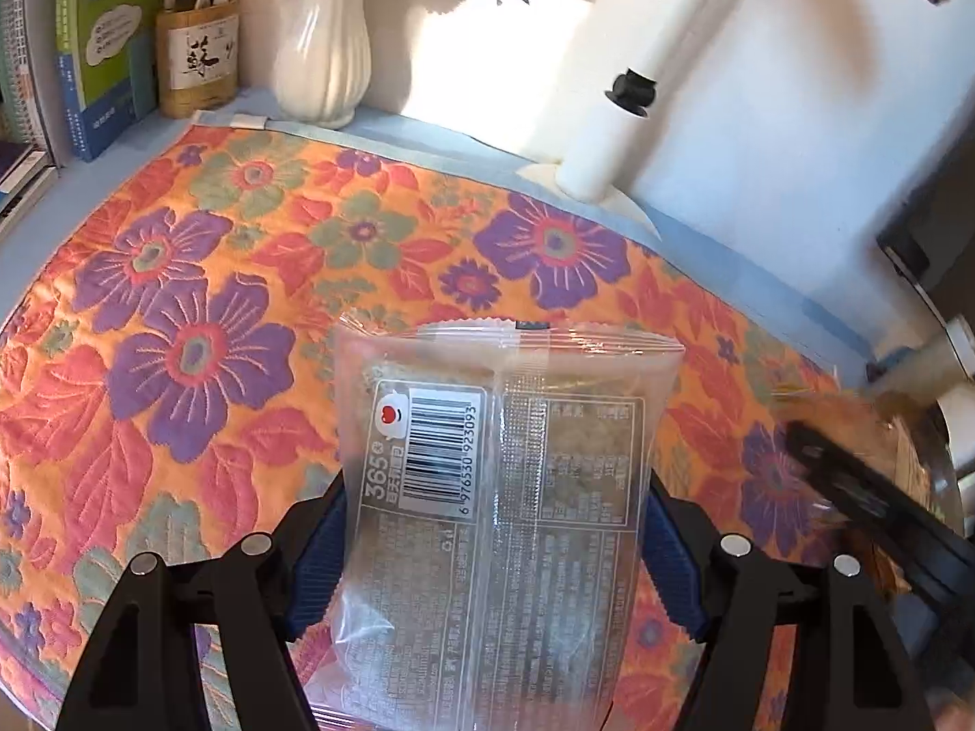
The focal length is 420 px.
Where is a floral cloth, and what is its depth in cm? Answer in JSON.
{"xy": [149, 402], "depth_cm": 16.9}
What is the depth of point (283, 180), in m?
0.281
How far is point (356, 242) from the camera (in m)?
0.270
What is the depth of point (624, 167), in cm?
41.3
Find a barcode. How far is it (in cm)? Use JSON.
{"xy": [445, 421], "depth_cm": 9.4}
